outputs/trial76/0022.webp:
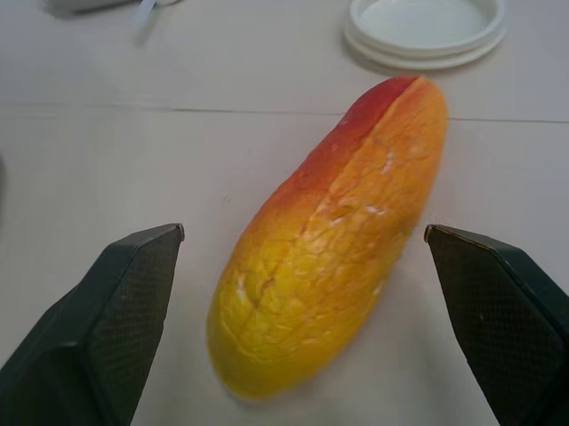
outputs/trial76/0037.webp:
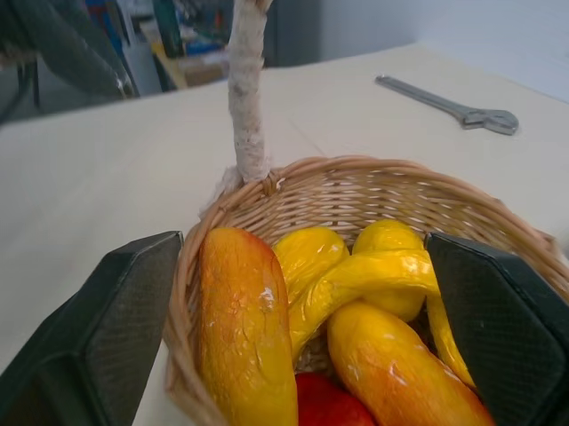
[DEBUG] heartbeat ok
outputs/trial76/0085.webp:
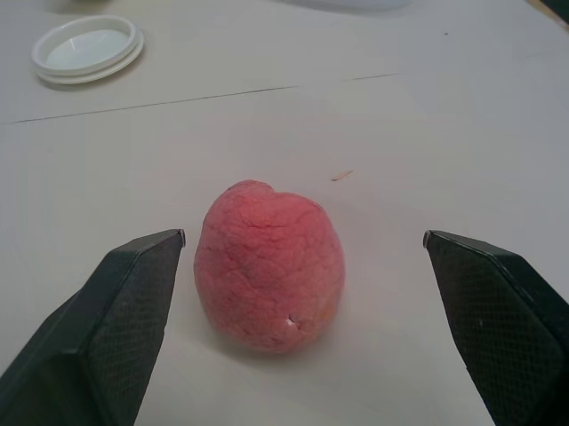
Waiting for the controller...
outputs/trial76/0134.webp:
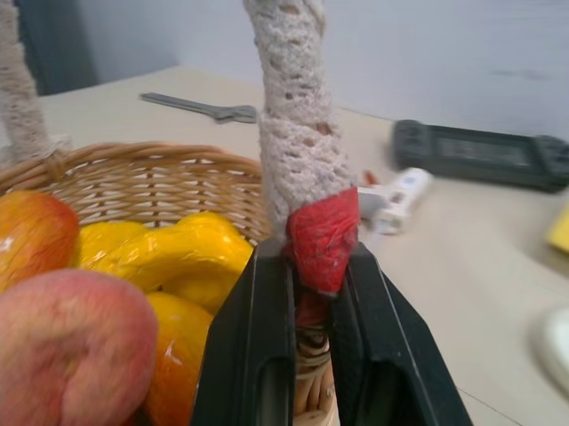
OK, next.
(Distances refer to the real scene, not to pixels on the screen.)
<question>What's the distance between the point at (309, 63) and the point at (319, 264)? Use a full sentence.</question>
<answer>The point at (309, 63) and the point at (319, 264) sit about 39 millimeters from each other.</answer>
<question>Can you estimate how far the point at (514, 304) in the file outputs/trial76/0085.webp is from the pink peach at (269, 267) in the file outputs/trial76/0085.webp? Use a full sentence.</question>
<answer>Taking depth into account, the pink peach at (269, 267) in the file outputs/trial76/0085.webp and the point at (514, 304) in the file outputs/trial76/0085.webp are 72 millimeters apart.</answer>
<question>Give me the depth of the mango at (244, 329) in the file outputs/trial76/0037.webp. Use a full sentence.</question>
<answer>Looking through the camera, the mango at (244, 329) in the file outputs/trial76/0037.webp is about 147 millimeters away.</answer>
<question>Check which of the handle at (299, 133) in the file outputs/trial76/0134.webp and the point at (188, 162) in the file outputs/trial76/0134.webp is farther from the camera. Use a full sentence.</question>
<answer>Of the handle at (299, 133) in the file outputs/trial76/0134.webp and the point at (188, 162) in the file outputs/trial76/0134.webp, the more distant from the viewpoint is the point at (188, 162) in the file outputs/trial76/0134.webp.</answer>
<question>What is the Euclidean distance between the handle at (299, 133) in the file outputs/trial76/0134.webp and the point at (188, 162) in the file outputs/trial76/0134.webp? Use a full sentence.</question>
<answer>In the real scene, the handle at (299, 133) in the file outputs/trial76/0134.webp and the point at (188, 162) in the file outputs/trial76/0134.webp are separated by 179 millimeters, point to point.</answer>
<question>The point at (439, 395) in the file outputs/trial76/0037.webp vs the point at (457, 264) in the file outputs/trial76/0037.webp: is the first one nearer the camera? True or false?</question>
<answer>false</answer>
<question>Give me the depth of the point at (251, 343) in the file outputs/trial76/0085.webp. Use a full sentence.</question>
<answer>The depth of the point at (251, 343) in the file outputs/trial76/0085.webp is 130 millimeters.</answer>
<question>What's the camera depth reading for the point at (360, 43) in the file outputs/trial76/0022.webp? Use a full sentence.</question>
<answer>The z-distance from the camera to the point at (360, 43) in the file outputs/trial76/0022.webp is 192 millimeters.</answer>
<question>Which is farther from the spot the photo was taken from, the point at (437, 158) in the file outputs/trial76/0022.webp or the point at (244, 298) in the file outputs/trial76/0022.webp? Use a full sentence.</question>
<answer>Of the point at (437, 158) in the file outputs/trial76/0022.webp and the point at (244, 298) in the file outputs/trial76/0022.webp, the more remote from the camera is the point at (437, 158) in the file outputs/trial76/0022.webp.</answer>
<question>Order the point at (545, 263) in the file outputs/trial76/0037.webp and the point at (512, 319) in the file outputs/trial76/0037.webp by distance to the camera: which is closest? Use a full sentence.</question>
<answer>Of the point at (545, 263) in the file outputs/trial76/0037.webp and the point at (512, 319) in the file outputs/trial76/0037.webp, the lower depth value goes to the point at (512, 319) in the file outputs/trial76/0037.webp.</answer>
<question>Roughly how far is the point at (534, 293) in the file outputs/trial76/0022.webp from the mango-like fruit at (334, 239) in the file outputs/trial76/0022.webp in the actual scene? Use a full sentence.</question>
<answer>The mango-like fruit at (334, 239) in the file outputs/trial76/0022.webp lies at a distance from the point at (534, 293) in the file outputs/trial76/0022.webp of about 43 millimeters.</answer>
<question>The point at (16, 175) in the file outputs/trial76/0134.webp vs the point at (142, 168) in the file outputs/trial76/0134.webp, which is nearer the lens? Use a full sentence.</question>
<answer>Comparing how far the point at (16, 175) in the file outputs/trial76/0134.webp and the point at (142, 168) in the file outputs/trial76/0134.webp are from the camera, the nearer is the point at (16, 175) in the file outputs/trial76/0134.webp.</answer>
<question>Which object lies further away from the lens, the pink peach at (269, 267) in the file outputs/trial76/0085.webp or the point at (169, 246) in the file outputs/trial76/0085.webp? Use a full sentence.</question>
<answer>Of the pink peach at (269, 267) in the file outputs/trial76/0085.webp and the point at (169, 246) in the file outputs/trial76/0085.webp, the one farther from the camera is the pink peach at (269, 267) in the file outputs/trial76/0085.webp.</answer>
